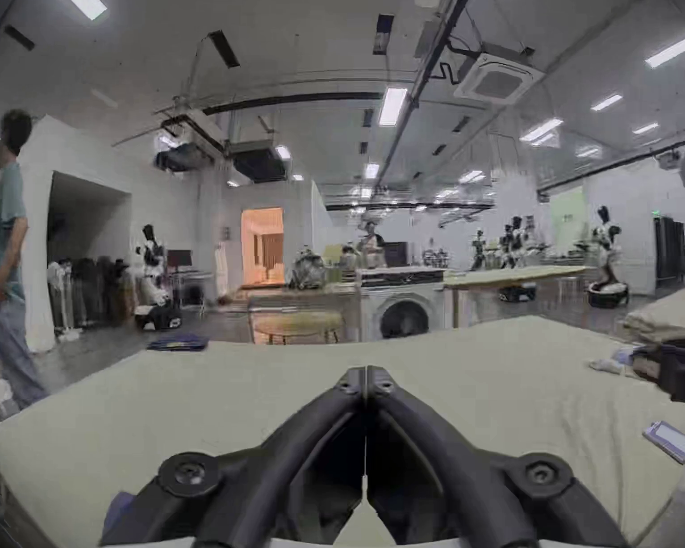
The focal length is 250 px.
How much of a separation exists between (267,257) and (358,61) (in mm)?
5379

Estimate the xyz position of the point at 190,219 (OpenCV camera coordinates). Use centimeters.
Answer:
(-390.4, -130.8, 569.2)

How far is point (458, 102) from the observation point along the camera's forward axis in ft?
18.545

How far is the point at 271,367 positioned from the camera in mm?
892

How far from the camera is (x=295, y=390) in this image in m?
0.722

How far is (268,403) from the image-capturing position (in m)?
0.637

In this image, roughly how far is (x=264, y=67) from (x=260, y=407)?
6.287 m

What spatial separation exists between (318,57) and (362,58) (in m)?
0.972

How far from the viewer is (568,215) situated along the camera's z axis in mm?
3667

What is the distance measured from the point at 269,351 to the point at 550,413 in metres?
1.044

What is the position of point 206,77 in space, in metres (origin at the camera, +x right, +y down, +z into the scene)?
(-3.315, -4.484, 4.194)

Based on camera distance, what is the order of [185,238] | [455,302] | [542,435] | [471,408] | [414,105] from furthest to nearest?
1. [185,238]
2. [414,105]
3. [455,302]
4. [471,408]
5. [542,435]

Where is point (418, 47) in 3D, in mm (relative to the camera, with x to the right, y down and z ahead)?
(1493, -4708, 3712)

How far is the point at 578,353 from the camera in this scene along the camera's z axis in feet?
2.052

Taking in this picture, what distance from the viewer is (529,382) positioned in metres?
0.574

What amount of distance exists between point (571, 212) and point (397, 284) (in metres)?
4.722

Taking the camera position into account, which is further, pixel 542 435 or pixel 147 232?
pixel 147 232

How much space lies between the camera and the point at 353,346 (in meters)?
1.121

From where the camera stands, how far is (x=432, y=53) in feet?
7.845

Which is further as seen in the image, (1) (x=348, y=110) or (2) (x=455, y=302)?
(1) (x=348, y=110)

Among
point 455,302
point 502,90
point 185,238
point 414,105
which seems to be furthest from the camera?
point 185,238

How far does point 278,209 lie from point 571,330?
261.37 inches
